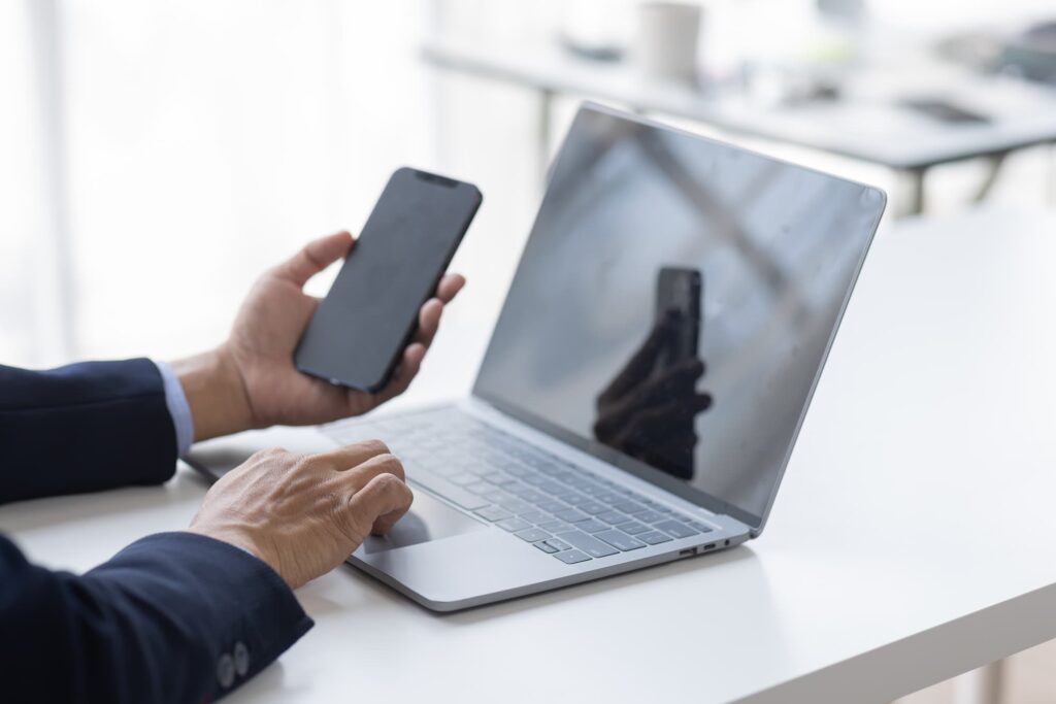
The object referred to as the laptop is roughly one foot long.
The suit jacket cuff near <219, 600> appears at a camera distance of three feet.
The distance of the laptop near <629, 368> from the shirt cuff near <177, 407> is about one foot.
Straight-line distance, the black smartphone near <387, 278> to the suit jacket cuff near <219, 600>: one foot.
